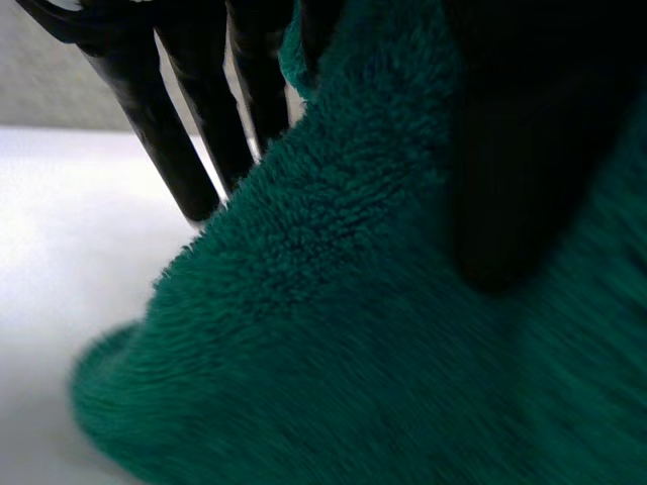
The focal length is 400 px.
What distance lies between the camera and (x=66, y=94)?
566 millimetres

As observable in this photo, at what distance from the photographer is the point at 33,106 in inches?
21.45

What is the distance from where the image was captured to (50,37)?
1.733ft
